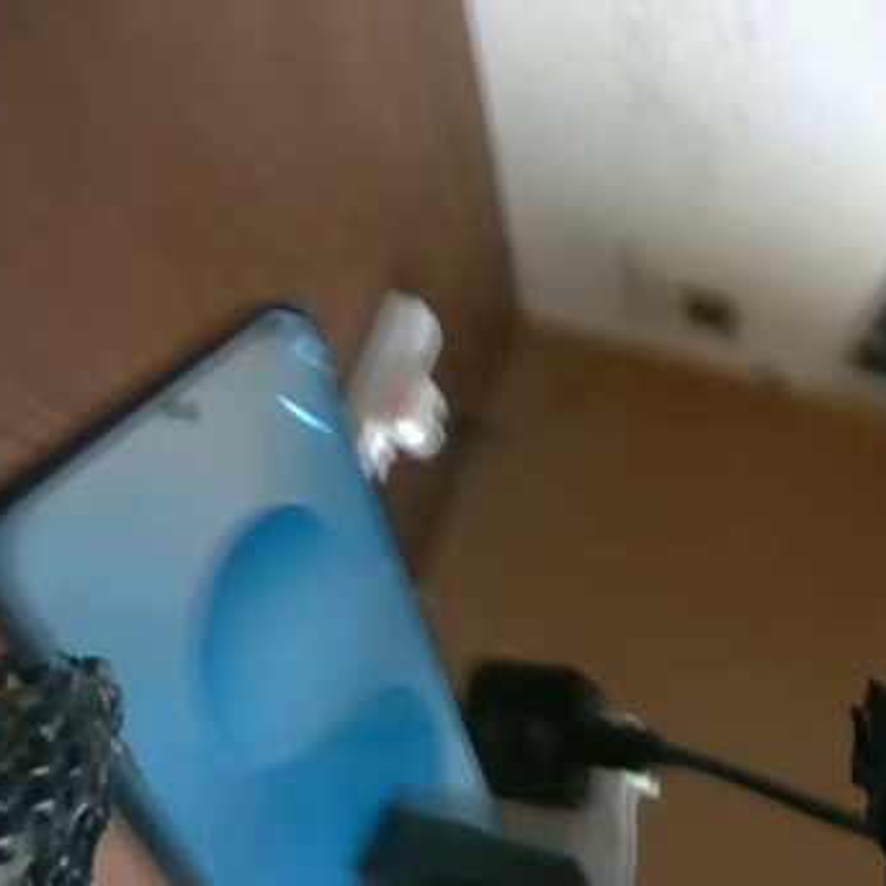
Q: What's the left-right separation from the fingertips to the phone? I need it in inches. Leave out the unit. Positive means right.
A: -2.0
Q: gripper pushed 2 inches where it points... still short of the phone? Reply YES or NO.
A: NO
